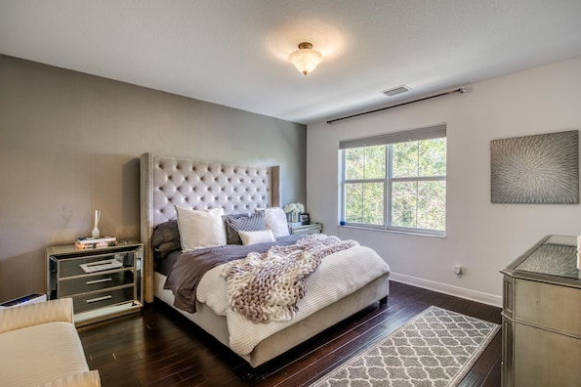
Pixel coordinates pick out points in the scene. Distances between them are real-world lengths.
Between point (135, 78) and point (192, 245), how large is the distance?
6.52 feet

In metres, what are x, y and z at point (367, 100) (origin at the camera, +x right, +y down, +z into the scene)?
(1.07, -1.29, 3.92)

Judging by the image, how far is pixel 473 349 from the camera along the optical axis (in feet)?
7.52

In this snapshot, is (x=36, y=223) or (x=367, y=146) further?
(x=367, y=146)

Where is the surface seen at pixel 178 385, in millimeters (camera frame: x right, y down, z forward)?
(-755, 1292, 1878)

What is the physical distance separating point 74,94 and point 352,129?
367 centimetres

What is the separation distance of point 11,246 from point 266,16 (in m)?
3.09

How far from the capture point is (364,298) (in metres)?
2.91

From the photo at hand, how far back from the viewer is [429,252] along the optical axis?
3.77 m

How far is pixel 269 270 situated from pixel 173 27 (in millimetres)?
2010

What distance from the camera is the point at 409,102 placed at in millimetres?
3869

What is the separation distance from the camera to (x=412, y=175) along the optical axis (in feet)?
13.2

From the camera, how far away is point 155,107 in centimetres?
356

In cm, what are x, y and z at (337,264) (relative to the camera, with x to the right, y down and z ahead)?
(44, 66, 262)

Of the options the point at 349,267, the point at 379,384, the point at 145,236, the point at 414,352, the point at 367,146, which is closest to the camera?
the point at 379,384

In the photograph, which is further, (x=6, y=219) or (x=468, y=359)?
(x=6, y=219)

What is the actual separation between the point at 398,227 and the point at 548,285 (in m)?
3.10

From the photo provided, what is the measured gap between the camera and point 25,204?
2.73m

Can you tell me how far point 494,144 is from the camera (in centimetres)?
318

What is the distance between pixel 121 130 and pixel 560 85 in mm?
4680

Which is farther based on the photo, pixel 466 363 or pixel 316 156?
pixel 316 156

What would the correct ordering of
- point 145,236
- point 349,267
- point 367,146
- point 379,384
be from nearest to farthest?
point 379,384, point 349,267, point 145,236, point 367,146

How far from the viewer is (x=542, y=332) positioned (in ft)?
3.77
